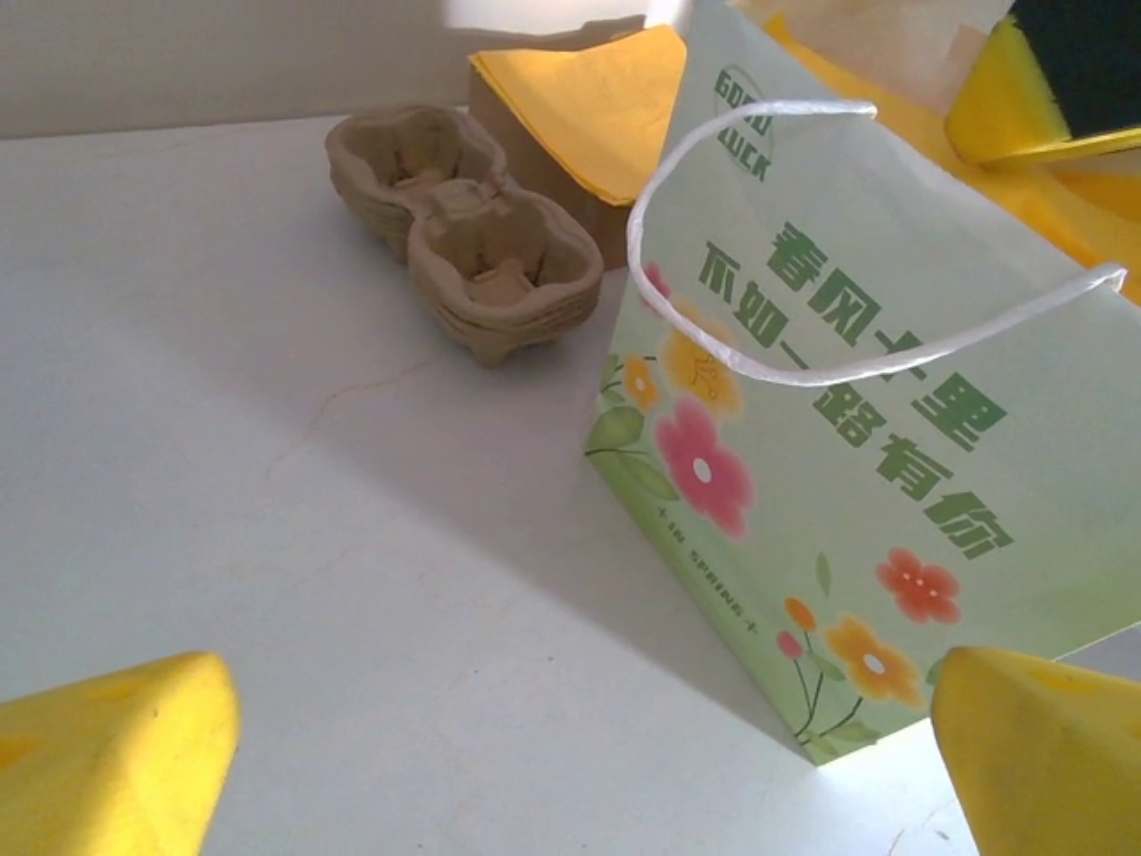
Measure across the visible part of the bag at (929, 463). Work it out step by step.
Actual size ≈ 21.1 cm
Opposite edges: (673, 111), (1069, 654)
Apparent size = sqrt((1069 - 673)^2 + (654 - 111)^2) = 672 px
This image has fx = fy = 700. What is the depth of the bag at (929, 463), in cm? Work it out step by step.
Depth = focal length * actual size / apparent size = 700 * 21.1 / 672 = 22.0 cm
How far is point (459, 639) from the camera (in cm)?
34.7
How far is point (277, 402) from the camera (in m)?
0.411
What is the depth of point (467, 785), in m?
0.309
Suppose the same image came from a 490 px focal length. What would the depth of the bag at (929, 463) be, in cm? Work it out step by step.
Depth = focal length * actual size / apparent size = 490 * 21.1 / 672 = 15.4 cm
